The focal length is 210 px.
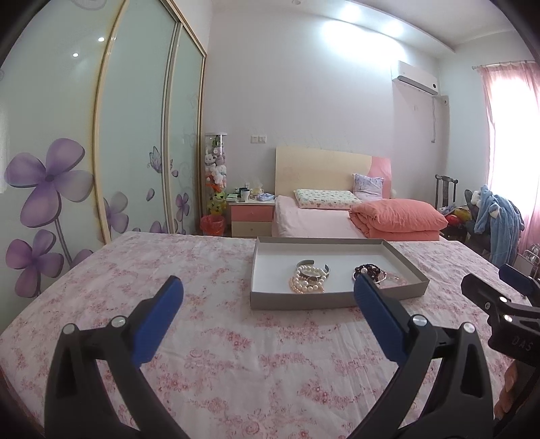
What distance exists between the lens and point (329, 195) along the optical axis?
83.87 inches

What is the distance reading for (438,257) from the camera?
1.433 feet

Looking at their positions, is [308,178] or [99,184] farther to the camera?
[308,178]

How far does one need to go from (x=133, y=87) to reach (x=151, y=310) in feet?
4.58

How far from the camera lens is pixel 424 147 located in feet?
7.48

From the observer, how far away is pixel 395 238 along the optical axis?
1243mm

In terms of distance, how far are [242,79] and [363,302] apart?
2600 millimetres

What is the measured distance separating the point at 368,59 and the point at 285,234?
260.9cm

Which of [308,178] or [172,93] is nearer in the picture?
[172,93]

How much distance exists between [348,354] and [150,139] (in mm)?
1560

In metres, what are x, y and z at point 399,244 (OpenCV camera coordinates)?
(0.394, 0.073, 0.536)

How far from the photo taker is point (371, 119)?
218.5 centimetres

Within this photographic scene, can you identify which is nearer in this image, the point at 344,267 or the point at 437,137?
the point at 344,267

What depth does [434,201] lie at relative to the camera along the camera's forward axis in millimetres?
2448

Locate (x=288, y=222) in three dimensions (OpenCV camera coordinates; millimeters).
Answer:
(150, 16, 1612)

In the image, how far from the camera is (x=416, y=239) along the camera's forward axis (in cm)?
122.7

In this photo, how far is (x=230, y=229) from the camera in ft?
7.50

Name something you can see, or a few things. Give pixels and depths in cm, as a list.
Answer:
- flowered tablecloth (203, 338): 23.1 cm
